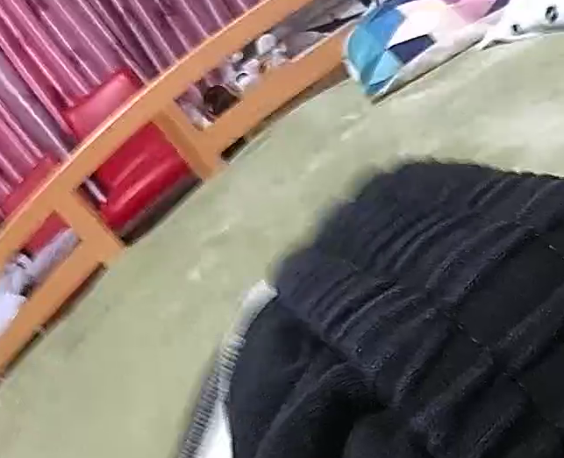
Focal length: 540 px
> camera to the gathered waistband @ (486, 323) distance pls
a: 8 centimetres
b: 36 centimetres
c: 13 centimetres
d: 22 centimetres
a
> Depth to the point at (213, 131), please.
a: 221 centimetres
b: 114 centimetres
c: 426 centimetres
b
> Say whether the point at (430, 83) sits closer to the lens than the point at (60, 144) does.
a: No
b: Yes
b
> Of the point at (16, 360) and the point at (406, 151), which lies nearer to the camera?
a: the point at (406, 151)
b: the point at (16, 360)
a
> The point at (69, 288) or the point at (83, 374), which one's closer?
a: the point at (69, 288)
b: the point at (83, 374)
b
